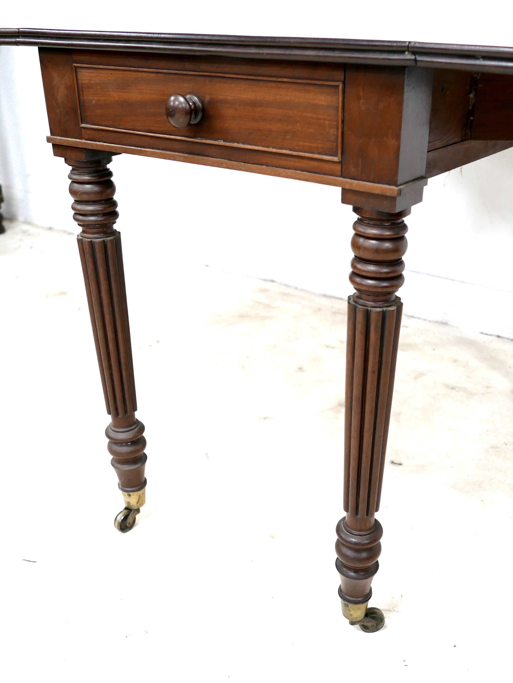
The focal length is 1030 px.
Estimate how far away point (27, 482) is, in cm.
180.8
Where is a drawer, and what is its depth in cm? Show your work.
Position in the image: (223, 108)
Endpoints: (78, 94), (340, 123)
Apparent size = sqrt((340 - 78)^2 + (123 - 94)^2) = 264 px
True size: about 32.3 cm
Distance = focal length * true size / apparent size = 1030 * 32.3 / 264 = 126.0 cm
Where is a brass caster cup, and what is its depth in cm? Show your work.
Position in the image: (363, 615)
Endpoints: (339, 596), (382, 626)
Apparent size = sqrt((382 - 339)^2 + (626 - 596)^2) = 52 px
True size: about 7.5 cm
Distance = focal length * true size / apparent size = 1030 * 7.5 / 52 = 148.6 cm
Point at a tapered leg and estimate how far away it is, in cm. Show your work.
Position in the image: (369, 402)
Endpoints: (356, 621), (380, 211)
Apparent size = sqrt((380 - 356)^2 + (621 - 211)^2) = 411 px
True size: about 51.6 cm
Distance = focal length * true size / apparent size = 1030 * 51.6 / 411 = 129.3 cm
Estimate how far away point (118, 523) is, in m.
1.67
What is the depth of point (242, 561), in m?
1.59
